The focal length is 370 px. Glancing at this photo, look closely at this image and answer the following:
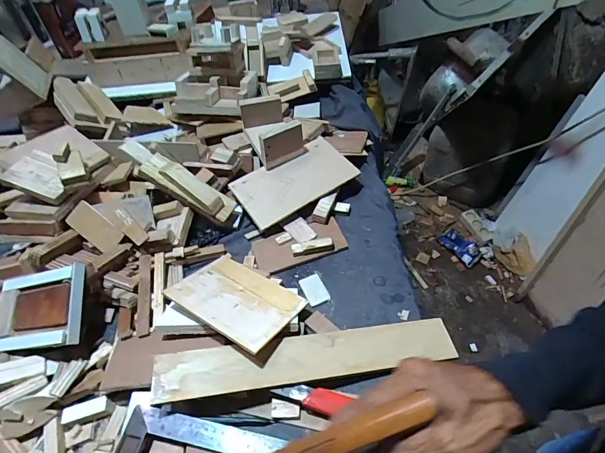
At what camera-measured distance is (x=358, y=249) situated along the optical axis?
24.80 inches

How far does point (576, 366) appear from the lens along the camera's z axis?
0.284 meters

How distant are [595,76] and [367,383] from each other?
62.11 inches

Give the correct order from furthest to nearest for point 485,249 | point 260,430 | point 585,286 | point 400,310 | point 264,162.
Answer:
point 485,249, point 585,286, point 264,162, point 400,310, point 260,430

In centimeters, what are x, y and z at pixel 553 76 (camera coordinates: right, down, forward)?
(106.2, -63.8, 158.7)

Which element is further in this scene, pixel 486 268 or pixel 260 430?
pixel 486 268

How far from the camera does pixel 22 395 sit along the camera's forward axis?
46.8 cm

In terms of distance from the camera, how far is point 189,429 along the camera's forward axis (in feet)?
1.433

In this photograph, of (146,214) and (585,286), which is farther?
(585,286)

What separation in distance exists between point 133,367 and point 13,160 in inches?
16.60

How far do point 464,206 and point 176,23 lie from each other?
4.312 ft

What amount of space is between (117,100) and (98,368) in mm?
688

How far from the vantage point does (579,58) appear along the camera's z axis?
1400mm

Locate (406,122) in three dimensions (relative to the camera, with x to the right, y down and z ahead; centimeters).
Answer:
(50.8, -50.8, 183.4)

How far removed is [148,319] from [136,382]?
0.306 ft

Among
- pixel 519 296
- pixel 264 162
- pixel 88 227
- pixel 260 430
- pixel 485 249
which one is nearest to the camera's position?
pixel 260 430

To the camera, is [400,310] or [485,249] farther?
[485,249]

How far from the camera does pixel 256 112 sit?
2.449 ft

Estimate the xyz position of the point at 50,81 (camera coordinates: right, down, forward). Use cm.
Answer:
(-52.8, -30.3, 78.4)

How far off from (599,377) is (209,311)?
40.3 centimetres

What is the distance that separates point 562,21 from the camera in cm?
143.7

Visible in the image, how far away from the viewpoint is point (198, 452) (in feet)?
1.429

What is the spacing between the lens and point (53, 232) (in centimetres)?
60.2
